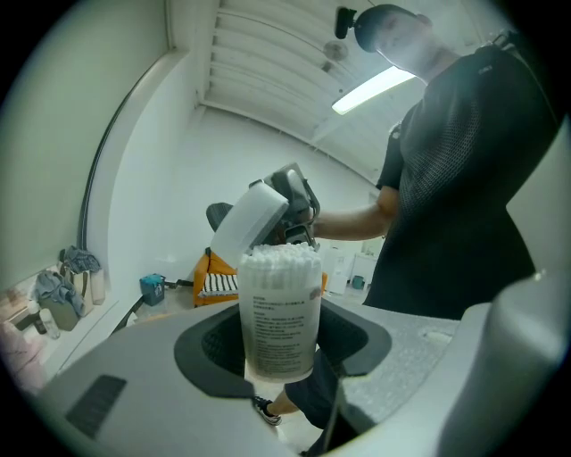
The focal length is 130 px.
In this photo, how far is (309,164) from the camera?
7.977 ft

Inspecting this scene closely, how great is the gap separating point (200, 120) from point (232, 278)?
235.3 centimetres

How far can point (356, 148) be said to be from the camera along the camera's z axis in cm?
236.1

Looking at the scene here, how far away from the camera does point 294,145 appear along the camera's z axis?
227.2 centimetres

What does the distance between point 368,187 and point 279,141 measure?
2765mm

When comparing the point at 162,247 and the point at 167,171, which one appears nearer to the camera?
the point at 167,171

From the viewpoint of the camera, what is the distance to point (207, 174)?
5.603 feet

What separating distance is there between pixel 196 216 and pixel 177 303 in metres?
1.163

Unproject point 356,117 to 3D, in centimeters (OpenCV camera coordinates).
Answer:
(113.8, -175.5, 162.4)

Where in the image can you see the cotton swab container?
[278, 322]

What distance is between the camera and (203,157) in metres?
1.658

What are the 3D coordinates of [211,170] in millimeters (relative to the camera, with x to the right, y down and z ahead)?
(-1063, -829, 1726)

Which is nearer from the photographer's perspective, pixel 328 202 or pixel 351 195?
pixel 328 202

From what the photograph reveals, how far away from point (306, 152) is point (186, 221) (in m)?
2.378

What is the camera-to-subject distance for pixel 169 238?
154.2 cm

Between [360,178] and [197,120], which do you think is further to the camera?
[360,178]

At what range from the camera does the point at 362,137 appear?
202.3cm

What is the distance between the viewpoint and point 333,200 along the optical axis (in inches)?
108.10
